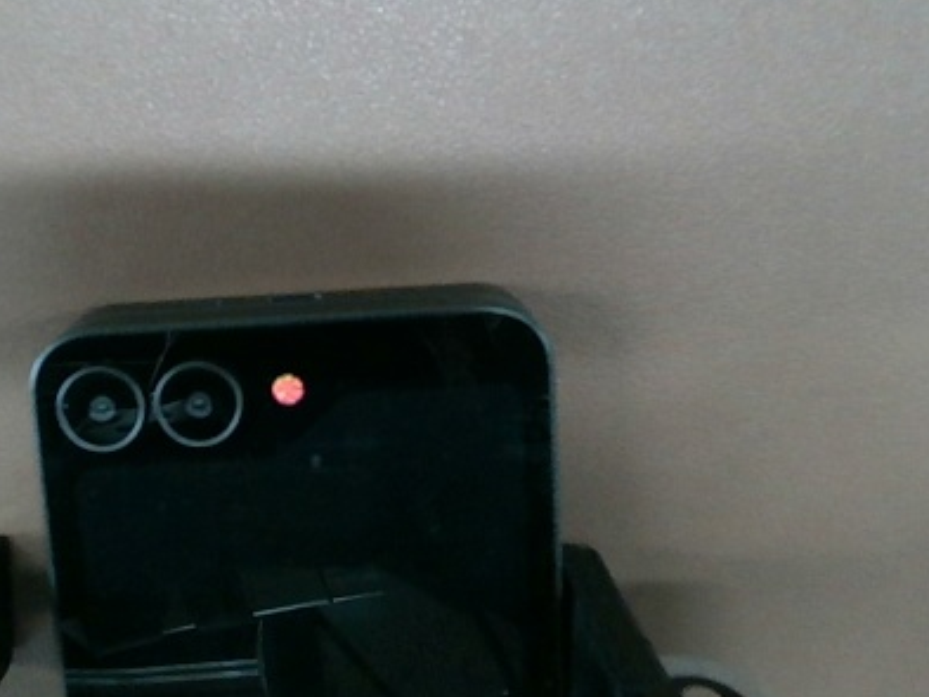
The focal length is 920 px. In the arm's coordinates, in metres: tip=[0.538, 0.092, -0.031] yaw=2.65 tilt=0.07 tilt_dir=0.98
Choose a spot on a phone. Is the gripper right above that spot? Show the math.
Phone: pixel (299, 528)
Going straight down, the gripper lands at: (283, 566)
Offset right in the picture ≈ 0.006 m
Offset up in the picture ≈ 0.026 m
Picture right, in the arm's axes = (cos(yaw), sin(yaw)) = (cos(2.65), sin(2.65)) = (-0.882, 0.472)
Picture up, in the arm's axes = (-sin(yaw), cos(yaw)) = (-0.472, -0.882)
Move = offset right * picture right + offset up * picture up = 0.006 * (-0.882, 0.472) + 0.026 * (-0.472, -0.882) = (-0.018, -0.020) m
Target = tip + move = (0.538, 0.092) + (-0.018, -0.020) = (0.520, 0.072) m
Length of the move = sqrt((-0.018)^2 + (-0.020)^2) = 0.027 m
Lined up (within 0.02 m)? 0.027 >= 0.02, so no
